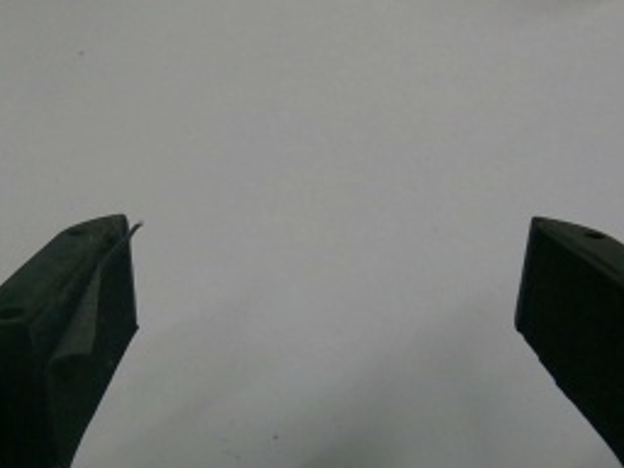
### If you measured from the camera, would the spot at (588,291) or the spot at (288,274) be closer?
The spot at (588,291).

### What's the straight distance from the spot at (3,113) over to the spot at (147,349)? No need to be exact.
16 cm.

### camera distance: the spot at (86,364) less than the spot at (298,42)? Write 1 for yes and 0 for no.
1

### Find the depth of the spot at (3,113). No need to be exact.
24 cm.

